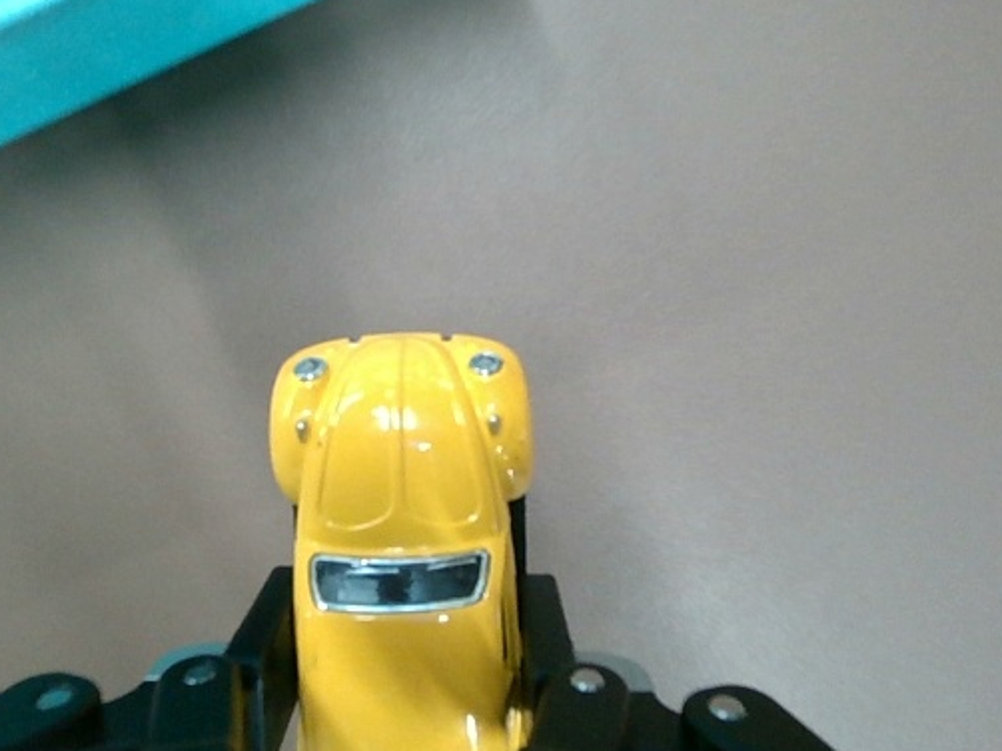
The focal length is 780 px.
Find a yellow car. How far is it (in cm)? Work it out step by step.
Pixel: (400, 432)
Edge pixels: (294, 577), (515, 577)
Size in the image = 515 - 294 = 221 px
Actual size ~ 3.9 cm
Depth = focal length * actual size / size in the image = 780 * 3.9 / 221 = 13.8 cm
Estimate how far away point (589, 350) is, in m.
0.288
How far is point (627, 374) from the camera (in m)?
0.289
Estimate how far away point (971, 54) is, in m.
0.270
